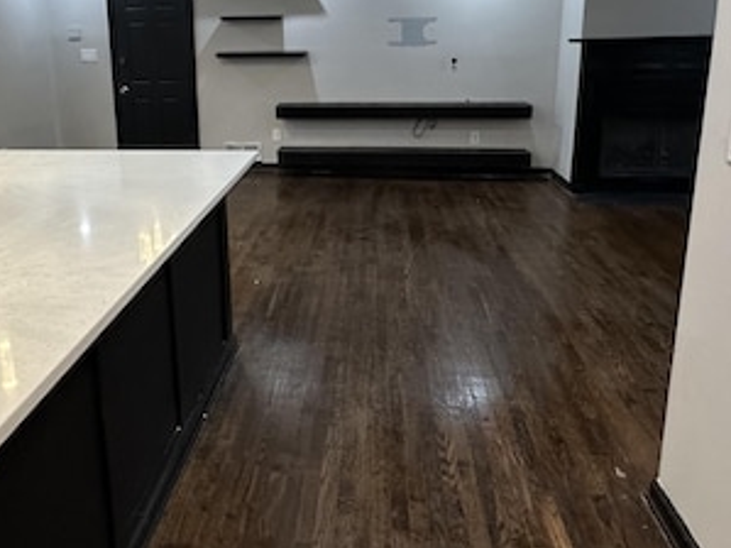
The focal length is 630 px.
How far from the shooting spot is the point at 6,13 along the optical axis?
4.89 m

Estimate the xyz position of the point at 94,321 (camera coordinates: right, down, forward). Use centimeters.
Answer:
(-55, 9, 122)

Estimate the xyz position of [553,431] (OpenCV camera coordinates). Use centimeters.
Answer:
(65, 53, 254)

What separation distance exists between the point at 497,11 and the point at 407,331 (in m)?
3.73

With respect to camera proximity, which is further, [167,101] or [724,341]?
[167,101]

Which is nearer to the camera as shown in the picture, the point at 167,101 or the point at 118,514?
the point at 118,514

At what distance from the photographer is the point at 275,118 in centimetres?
608

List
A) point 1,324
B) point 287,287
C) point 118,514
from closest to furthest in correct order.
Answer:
point 1,324 < point 118,514 < point 287,287

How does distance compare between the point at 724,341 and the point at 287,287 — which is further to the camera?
the point at 287,287

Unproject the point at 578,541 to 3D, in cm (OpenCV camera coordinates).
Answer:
(58, 73, 207)

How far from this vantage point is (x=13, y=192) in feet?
6.83

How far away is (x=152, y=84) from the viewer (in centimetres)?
588

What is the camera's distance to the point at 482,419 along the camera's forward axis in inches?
102

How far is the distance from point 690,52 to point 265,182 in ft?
12.1

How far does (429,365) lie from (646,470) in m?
0.88

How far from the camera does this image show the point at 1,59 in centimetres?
490

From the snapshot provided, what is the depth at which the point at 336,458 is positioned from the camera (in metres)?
2.33

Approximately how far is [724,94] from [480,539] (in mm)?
1393

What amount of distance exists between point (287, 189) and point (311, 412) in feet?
11.0

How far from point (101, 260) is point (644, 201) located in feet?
16.3

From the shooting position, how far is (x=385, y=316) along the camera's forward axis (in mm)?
3337

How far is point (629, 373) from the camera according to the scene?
9.71 feet

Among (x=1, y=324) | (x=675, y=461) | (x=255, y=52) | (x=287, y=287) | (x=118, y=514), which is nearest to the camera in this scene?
(x=1, y=324)
